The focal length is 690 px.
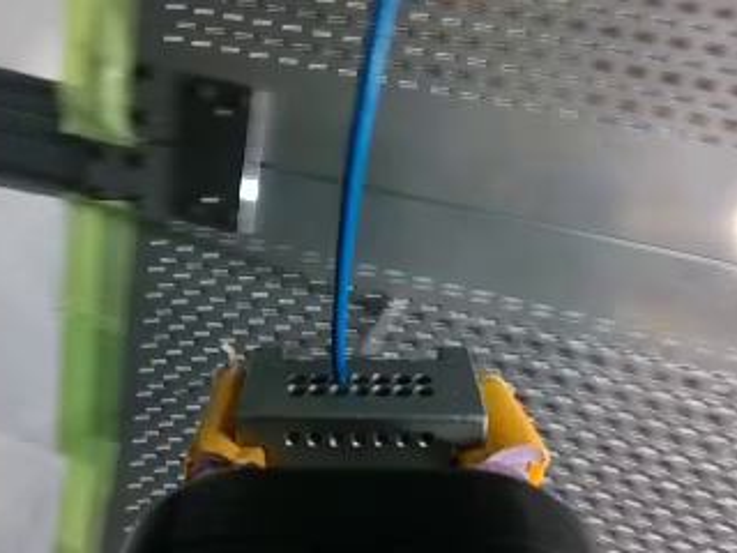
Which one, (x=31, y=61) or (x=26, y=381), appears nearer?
(x=31, y=61)

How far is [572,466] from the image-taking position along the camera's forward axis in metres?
0.48

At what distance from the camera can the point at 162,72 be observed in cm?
47.1

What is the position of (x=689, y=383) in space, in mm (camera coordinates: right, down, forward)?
(208, 69, 454)

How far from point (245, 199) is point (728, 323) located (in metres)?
0.32

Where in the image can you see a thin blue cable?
(355, 208)

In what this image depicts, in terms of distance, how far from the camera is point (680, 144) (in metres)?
0.42

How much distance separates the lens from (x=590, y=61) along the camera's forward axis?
424 mm

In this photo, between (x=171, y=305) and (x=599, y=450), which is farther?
(x=171, y=305)

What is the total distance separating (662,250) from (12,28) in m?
0.46

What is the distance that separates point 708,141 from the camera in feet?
1.39

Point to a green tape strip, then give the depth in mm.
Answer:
(95, 231), 506 mm

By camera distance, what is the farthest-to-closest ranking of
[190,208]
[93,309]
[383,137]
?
[93,309]
[190,208]
[383,137]

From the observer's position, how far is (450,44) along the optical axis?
0.44m

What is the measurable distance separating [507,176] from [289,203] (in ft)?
0.48

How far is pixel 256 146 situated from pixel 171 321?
0.480ft

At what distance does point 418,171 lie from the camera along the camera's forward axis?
1.496 feet

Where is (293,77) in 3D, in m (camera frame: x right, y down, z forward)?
(-0.049, -0.130, 0.457)

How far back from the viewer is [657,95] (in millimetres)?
422

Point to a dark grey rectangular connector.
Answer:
[362, 399]
